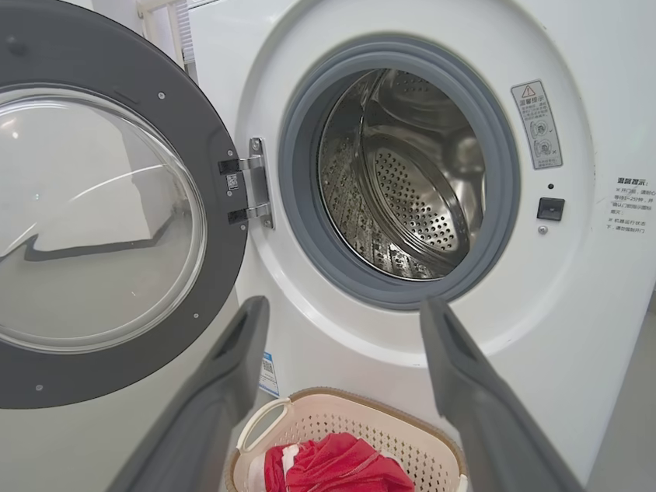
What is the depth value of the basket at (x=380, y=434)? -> 0.597 m
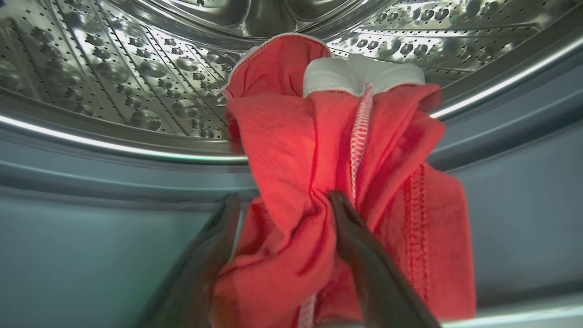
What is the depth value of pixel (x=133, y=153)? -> 0.111 m
